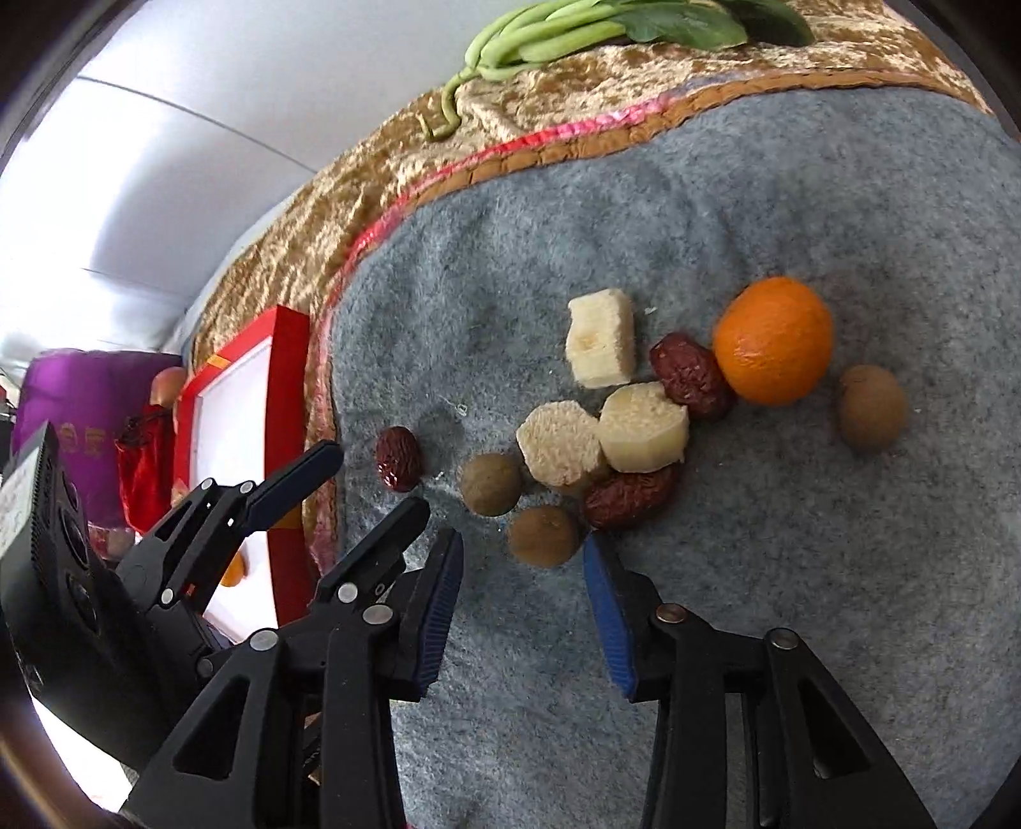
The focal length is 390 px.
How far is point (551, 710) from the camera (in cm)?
11.8
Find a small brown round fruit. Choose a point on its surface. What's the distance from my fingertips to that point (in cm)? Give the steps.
Where the fingertips would meet: at (524, 545), depth ≈ 12.9 cm
Small brown round fruit: at (544, 534), depth ≈ 12.2 cm
Ahead = object depth − fingertip depth = 12.2 − 12.9 = -0.7 cm
Right of the fingertips ≈ 0.6 cm
Down from the fingertips ≈ -0.5 cm
Distance = √(ahead² + right² + down²) = √((-0.7)² + 0.6² + (-0.5)²) = 1.0 cm
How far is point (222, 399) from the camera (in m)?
0.295
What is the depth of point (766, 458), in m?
0.100
